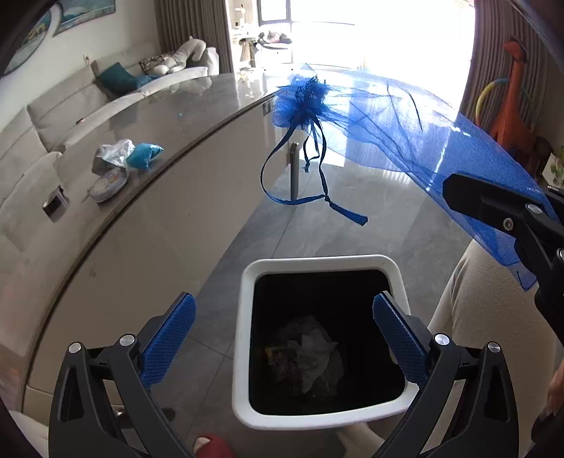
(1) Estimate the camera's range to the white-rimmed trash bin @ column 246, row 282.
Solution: 25.2 centimetres
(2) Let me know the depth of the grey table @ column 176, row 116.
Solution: 33.0 centimetres
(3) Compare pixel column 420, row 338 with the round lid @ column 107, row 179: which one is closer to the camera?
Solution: pixel column 420, row 338
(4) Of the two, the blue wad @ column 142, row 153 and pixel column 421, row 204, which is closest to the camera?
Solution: the blue wad @ column 142, row 153
